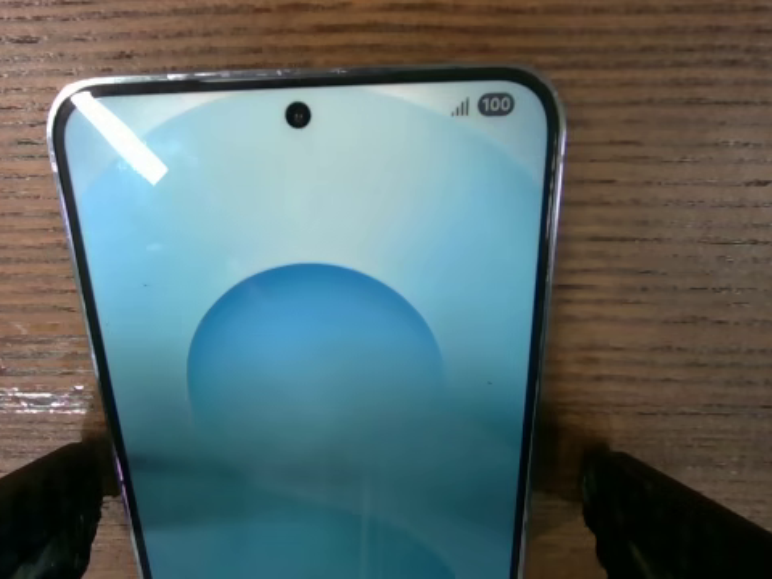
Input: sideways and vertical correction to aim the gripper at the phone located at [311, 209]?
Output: 0.2 in left, 1.9 in up.
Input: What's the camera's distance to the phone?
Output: Around 3.1 in.
